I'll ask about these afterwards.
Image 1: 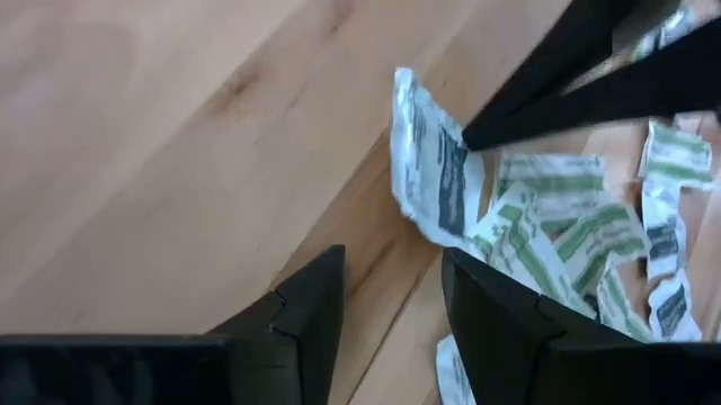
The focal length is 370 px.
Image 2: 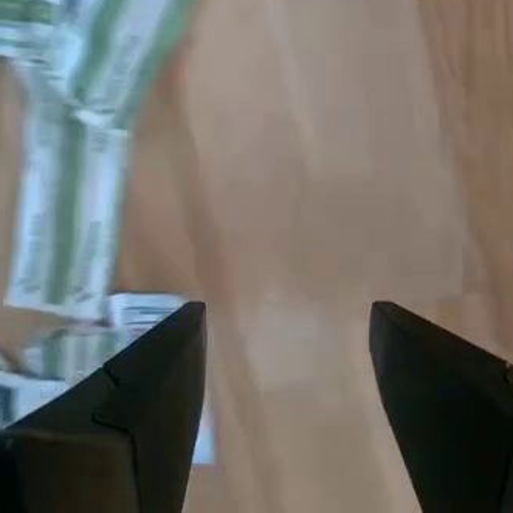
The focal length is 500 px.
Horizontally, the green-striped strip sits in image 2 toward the left.
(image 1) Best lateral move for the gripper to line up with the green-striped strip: right.
